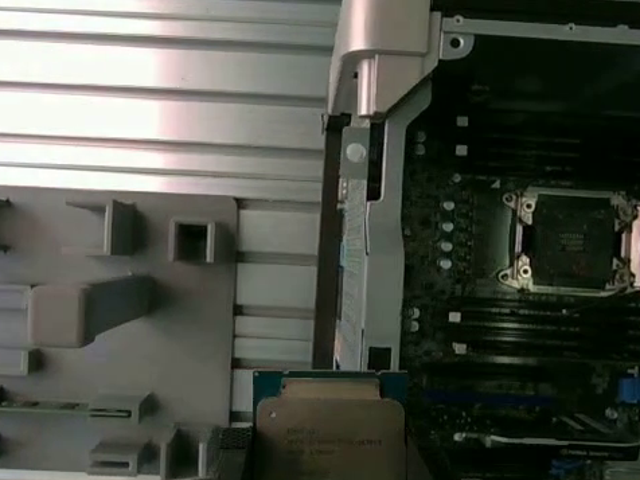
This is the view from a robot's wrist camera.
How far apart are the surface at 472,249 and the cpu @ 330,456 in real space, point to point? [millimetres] Between the surface at 472,249 and the cpu @ 330,456, the distance is 259 mm.
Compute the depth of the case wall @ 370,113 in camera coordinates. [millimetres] The depth of the case wall @ 370,113 is 241 mm.
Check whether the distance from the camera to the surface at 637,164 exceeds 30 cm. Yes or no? yes
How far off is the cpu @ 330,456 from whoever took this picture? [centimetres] The cpu @ 330,456 sits 15 cm from the camera.
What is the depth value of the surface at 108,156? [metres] Along the camera's viewing axis, the surface at 108,156 is 0.40 m out.
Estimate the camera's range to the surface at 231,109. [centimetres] The surface at 231,109 sits 40 cm from the camera.
